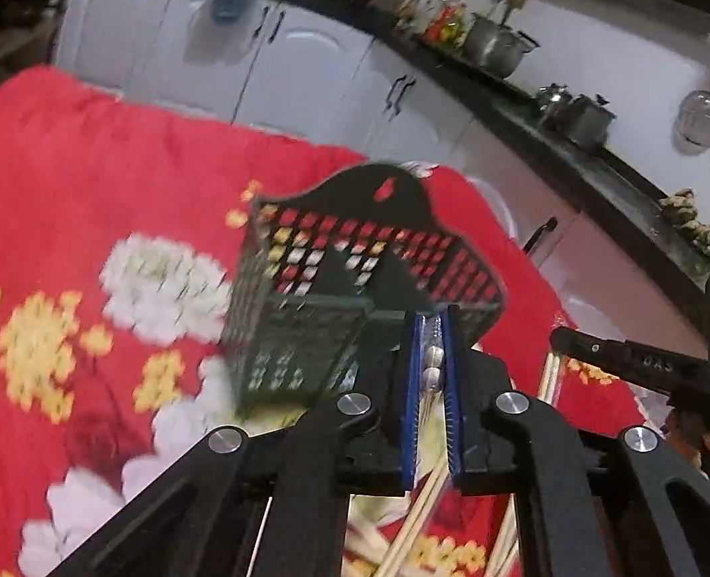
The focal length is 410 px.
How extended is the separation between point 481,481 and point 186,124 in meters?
0.557

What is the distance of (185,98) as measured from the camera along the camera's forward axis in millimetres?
1413

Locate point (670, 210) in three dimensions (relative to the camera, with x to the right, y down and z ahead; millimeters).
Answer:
(717, -158, 730)

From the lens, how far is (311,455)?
0.068 metres

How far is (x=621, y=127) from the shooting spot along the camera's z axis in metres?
1.020

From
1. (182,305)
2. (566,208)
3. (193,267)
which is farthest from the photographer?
(566,208)

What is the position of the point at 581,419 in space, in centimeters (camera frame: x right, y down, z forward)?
(23.2, 14.9, 37.7)

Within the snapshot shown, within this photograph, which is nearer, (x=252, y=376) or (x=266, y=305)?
(x=266, y=305)

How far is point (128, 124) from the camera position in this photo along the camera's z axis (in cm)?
43.6

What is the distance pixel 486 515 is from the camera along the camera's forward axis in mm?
263

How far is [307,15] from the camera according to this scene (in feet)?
4.204

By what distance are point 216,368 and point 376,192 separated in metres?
0.166

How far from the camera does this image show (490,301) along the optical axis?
29.3cm

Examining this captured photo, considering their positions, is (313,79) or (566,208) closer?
(566,208)

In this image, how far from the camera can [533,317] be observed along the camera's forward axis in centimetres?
49.2

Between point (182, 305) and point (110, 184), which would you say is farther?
point (110, 184)

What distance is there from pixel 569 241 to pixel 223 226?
1.745ft

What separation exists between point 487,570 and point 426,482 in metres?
0.080

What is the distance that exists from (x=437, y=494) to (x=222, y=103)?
1.601 metres

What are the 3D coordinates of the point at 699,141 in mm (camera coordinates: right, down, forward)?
(926, -372, 772)

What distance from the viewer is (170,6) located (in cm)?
112.3

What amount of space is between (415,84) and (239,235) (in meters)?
0.953

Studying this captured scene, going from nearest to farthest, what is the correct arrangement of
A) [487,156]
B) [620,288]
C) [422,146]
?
[620,288] → [487,156] → [422,146]
